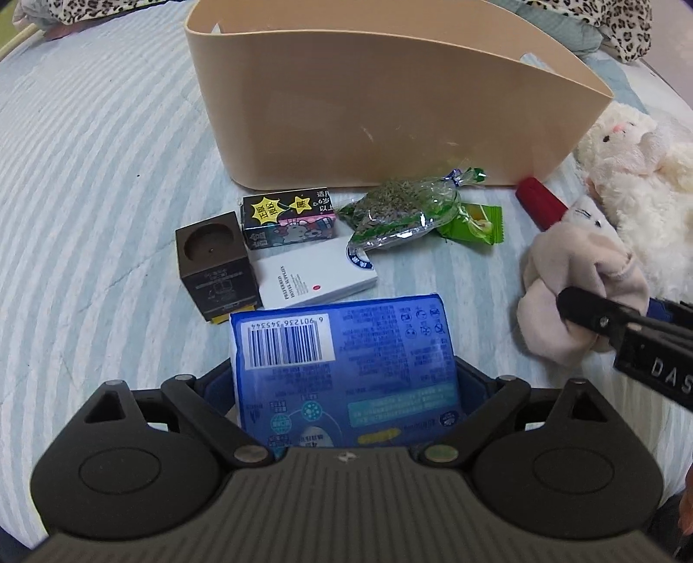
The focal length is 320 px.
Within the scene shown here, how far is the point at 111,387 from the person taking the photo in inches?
2.96

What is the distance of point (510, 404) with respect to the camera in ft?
0.248

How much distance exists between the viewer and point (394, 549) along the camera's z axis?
1.42 inches

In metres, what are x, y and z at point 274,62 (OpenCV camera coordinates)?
(-0.030, -0.092, 0.110)

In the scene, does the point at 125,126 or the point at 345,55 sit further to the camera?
the point at 125,126

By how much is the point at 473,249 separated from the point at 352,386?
0.128 meters

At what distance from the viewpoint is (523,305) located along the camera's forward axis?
162 mm

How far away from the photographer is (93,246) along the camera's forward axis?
0.540ft

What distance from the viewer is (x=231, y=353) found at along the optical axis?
0.386 feet

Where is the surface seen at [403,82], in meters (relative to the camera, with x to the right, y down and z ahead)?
(0.026, -0.092, 0.129)

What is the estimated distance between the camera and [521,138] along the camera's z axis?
6.84 inches

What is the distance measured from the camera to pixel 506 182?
0.726 feet

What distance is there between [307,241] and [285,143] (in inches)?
2.25

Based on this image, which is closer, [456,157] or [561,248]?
[561,248]

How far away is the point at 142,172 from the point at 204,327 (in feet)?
0.440

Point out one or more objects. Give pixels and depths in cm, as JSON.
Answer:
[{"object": "blue box", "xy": [346, 346], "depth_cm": 12.4}, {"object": "bed", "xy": [86, 151], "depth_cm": 19.7}]

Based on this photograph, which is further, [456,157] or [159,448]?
[456,157]

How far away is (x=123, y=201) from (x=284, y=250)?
0.126 m
